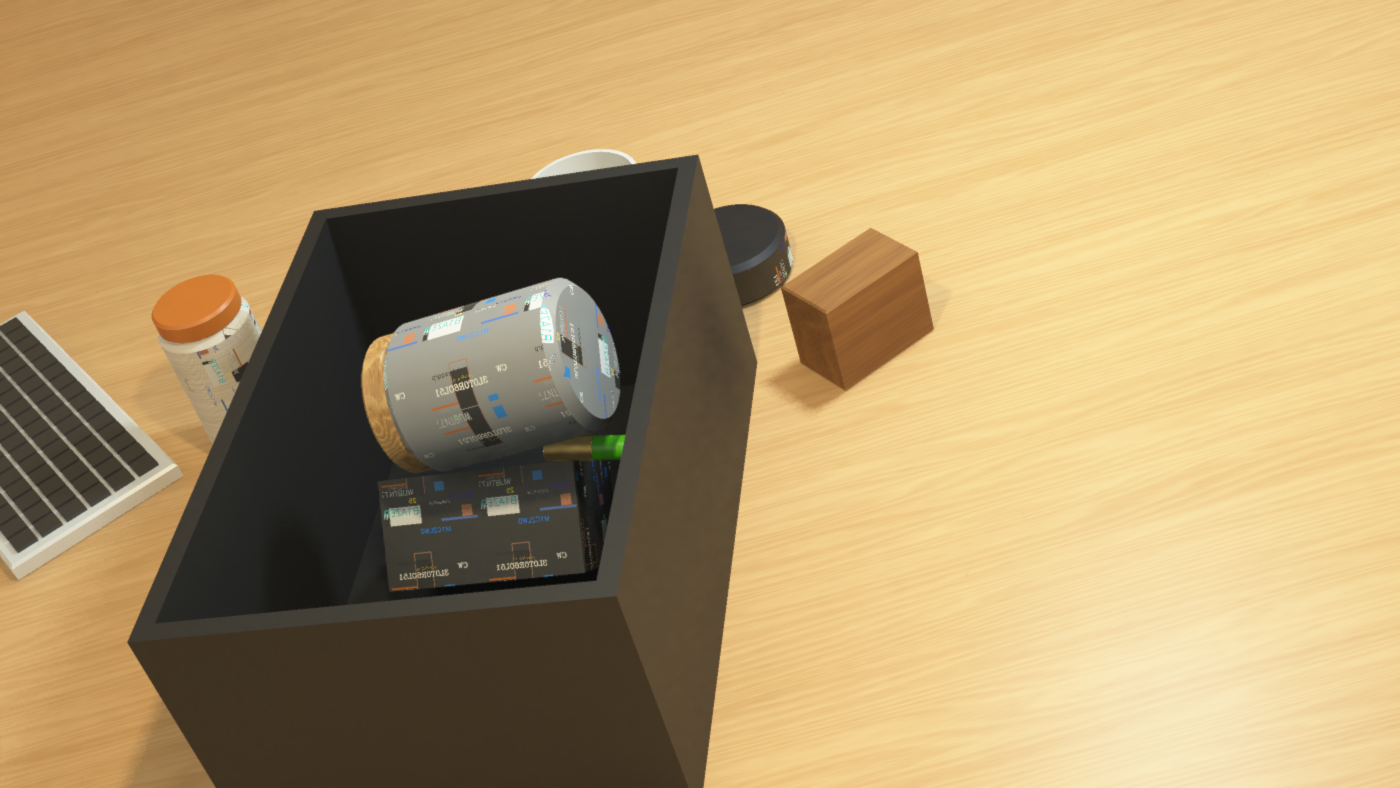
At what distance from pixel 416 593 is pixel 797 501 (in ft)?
0.803

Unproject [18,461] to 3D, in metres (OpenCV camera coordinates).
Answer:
(-0.492, 0.049, 1.426)

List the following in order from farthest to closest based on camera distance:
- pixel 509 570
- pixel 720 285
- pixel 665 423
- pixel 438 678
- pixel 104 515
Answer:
1. pixel 104 515
2. pixel 720 285
3. pixel 509 570
4. pixel 665 423
5. pixel 438 678

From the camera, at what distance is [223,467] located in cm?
110.3

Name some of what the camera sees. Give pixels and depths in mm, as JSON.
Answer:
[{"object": "box", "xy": [495, 523], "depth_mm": 1153}, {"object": "block", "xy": [858, 308], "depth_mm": 1266}]

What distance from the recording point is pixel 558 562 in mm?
1144

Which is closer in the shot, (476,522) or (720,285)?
(476,522)

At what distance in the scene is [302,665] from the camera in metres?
1.002

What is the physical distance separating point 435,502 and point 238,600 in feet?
0.422

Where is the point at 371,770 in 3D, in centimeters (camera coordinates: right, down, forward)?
(-17.5, 20.1, 105.3)

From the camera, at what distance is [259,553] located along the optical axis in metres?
1.134

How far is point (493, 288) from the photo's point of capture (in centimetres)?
130.4

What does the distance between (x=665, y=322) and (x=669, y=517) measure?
11.5 cm

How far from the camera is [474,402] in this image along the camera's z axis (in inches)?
42.65

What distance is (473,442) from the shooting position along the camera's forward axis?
1.100m

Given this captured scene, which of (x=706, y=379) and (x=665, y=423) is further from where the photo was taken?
(x=706, y=379)

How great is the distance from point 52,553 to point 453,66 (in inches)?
24.44

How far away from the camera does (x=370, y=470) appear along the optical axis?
1.304 meters
